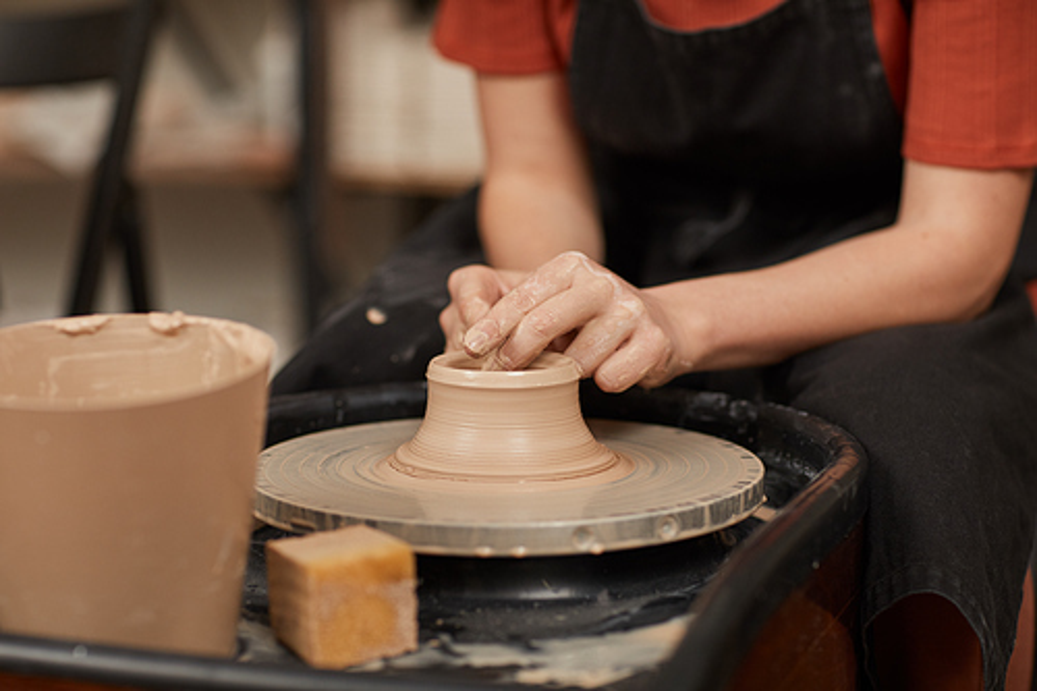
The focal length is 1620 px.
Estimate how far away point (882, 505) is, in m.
1.006
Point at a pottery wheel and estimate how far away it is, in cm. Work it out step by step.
Position in the image: (511, 511)
Edges: (258, 490), (760, 494)
Size in the image = sqrt((760 - 258)**2 + (494 - 490)**2) = 502 px
Real size ~ 29.4 cm
Depth = focal length * real size / size in the image = 1620 * 29.4 / 502 = 94.9 cm
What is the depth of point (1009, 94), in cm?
120.6
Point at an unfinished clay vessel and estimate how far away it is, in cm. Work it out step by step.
Position in the image: (505, 426)
Edges: (422, 422), (623, 459)
Size in the image = sqrt((623 - 422)**2 + (459 - 422)**2) = 204 px
Real size ~ 12.5 cm
Depth = focal length * real size / size in the image = 1620 * 12.5 / 204 = 99.3 cm
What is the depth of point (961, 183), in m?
1.222
